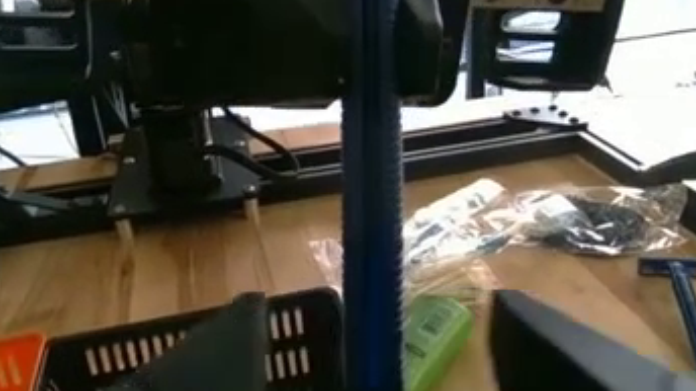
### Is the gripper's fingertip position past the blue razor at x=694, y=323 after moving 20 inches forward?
Yes

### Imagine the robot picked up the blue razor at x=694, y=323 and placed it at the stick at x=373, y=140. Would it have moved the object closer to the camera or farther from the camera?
closer

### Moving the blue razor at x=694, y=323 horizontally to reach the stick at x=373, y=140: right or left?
left

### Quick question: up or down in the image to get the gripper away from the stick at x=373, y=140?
down

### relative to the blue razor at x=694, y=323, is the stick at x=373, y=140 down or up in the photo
up

